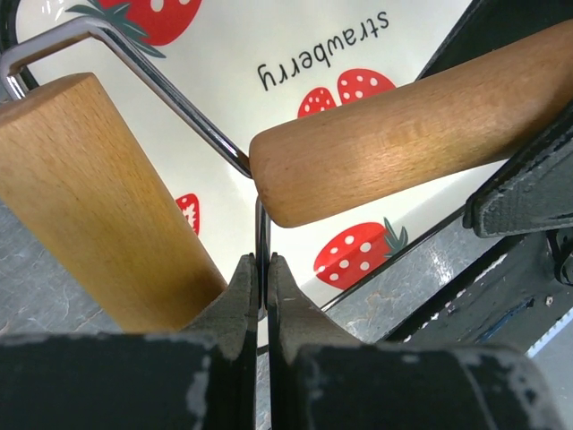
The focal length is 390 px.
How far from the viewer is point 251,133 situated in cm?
25.6

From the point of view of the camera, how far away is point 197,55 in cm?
23.5

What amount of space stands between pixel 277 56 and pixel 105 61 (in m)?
0.106

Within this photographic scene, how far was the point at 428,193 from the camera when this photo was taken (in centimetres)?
32.1

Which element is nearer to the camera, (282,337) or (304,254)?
(282,337)

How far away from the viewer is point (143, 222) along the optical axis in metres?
0.112

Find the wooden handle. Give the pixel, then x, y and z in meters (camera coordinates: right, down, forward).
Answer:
[422, 117], at (0.033, -0.024, 0.095)

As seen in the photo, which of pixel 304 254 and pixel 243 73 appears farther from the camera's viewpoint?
pixel 304 254

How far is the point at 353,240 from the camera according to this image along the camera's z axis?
301mm

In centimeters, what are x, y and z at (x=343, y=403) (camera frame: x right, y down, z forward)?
(0.4, 1.5, 3.1)

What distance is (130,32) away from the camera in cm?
21.8

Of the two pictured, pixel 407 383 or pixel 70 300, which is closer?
pixel 407 383

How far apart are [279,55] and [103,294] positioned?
0.196m

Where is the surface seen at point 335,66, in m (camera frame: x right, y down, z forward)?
(0.034, -0.103, 0.271)

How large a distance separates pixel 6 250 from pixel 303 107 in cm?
20.3

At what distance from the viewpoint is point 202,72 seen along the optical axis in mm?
237

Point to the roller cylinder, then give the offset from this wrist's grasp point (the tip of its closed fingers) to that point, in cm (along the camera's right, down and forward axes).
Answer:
(81, 198), offset (-4.7, -2.3, -4.7)

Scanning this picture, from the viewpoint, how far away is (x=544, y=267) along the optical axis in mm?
395

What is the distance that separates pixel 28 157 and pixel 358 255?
0.803ft
